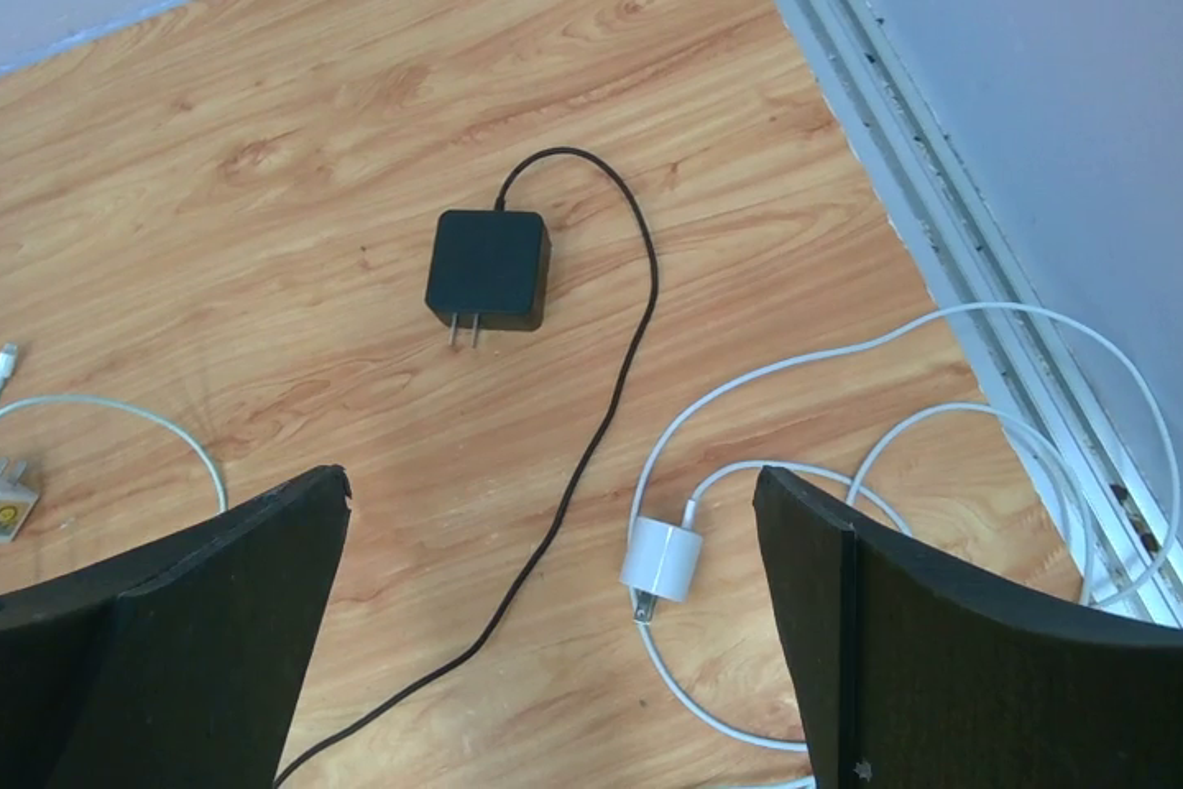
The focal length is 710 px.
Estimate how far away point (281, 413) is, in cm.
42.3
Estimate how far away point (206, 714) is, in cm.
9.4
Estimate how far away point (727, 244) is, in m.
0.412
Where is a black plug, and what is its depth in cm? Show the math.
Position in the image: (488, 270)
Edge pixels: (430, 271), (546, 283)
Size in the image = sqrt((546 - 430)**2 + (283 - 271)**2) = 117 px
Physical size ~ 6.6 cm
Depth = focal length * physical size / size in the image = 710 * 6.6 / 117 = 40.1 cm
